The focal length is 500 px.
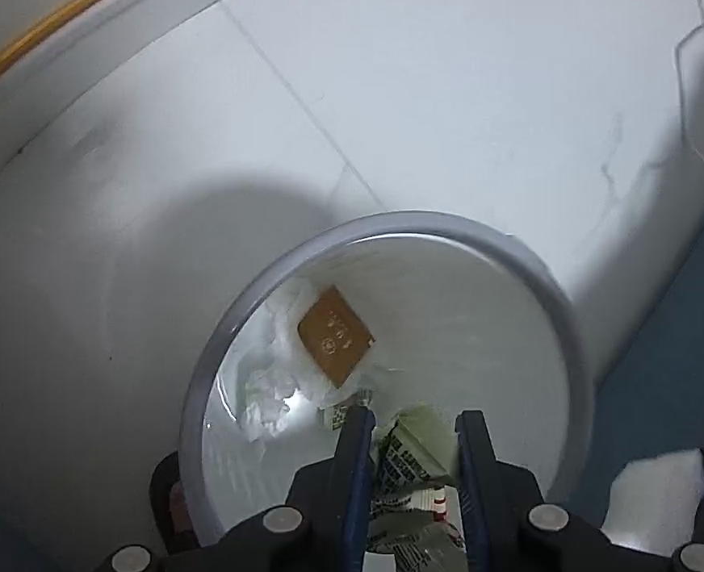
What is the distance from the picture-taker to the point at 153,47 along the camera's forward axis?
1.239 ft

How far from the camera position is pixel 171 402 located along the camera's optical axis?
0.385 metres

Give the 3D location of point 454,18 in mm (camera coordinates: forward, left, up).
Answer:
(479, -103, 292)

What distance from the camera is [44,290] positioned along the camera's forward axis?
0.350m

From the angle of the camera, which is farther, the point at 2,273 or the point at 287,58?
the point at 287,58

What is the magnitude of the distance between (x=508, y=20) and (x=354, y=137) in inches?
10.02

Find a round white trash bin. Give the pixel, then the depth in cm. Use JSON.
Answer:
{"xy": [562, 311], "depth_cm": 23.3}

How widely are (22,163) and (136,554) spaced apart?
0.393m

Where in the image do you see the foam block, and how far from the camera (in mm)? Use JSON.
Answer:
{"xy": [659, 501], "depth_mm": 115}

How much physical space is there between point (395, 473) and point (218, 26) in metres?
0.418

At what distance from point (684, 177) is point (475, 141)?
1.141 ft

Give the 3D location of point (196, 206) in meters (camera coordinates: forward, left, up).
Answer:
(0.395, 0.129, 0.066)

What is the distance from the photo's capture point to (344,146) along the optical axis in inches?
17.28

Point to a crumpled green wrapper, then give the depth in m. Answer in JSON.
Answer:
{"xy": [416, 509], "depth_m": 0.116}

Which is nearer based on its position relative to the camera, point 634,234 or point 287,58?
point 287,58

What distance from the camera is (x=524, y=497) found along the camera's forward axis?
8.1 centimetres

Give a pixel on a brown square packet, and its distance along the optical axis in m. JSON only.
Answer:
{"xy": [333, 336], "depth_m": 0.391}

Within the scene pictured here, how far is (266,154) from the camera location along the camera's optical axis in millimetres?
416

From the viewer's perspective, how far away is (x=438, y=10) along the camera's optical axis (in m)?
0.473

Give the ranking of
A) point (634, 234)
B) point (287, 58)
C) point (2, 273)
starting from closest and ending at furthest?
point (2, 273) < point (287, 58) < point (634, 234)

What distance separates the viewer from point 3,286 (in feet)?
1.106
